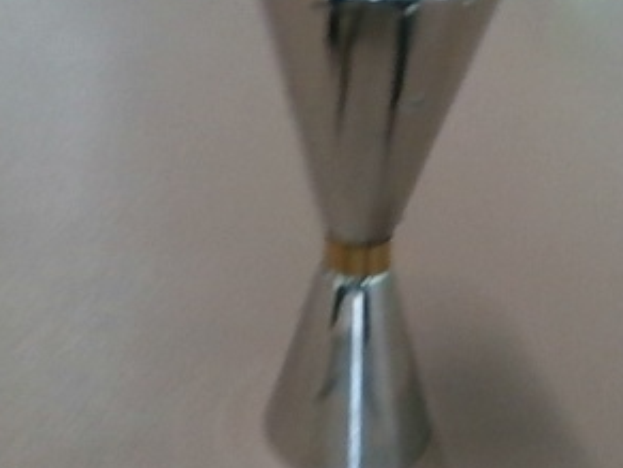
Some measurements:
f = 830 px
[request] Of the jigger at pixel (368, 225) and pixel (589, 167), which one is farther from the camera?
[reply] pixel (589, 167)
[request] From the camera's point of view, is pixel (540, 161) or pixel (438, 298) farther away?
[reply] pixel (540, 161)
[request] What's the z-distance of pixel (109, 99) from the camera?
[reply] approximately 0.355 m
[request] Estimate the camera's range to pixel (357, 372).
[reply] approximately 0.188 m
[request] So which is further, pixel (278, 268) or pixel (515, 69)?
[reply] pixel (515, 69)
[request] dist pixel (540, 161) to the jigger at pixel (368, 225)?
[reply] approximately 0.171 m
